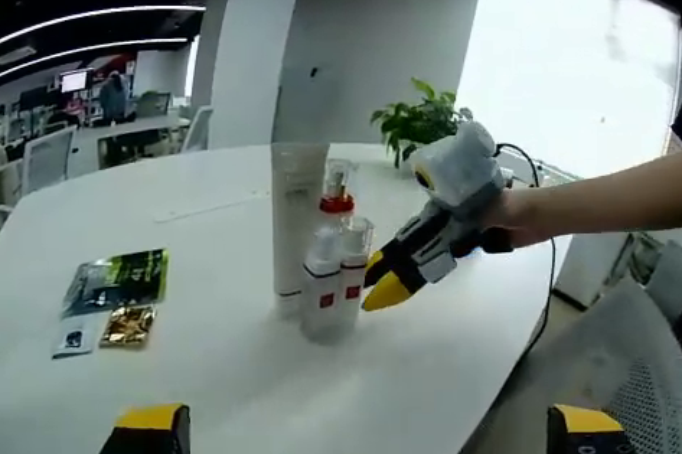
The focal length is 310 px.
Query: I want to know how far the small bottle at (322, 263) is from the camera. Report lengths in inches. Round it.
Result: 10 in
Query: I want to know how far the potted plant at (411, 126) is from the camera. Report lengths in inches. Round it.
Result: 38 in
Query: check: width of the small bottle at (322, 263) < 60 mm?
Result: yes
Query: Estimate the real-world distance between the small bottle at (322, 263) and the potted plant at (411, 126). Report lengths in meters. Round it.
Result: 0.87 m
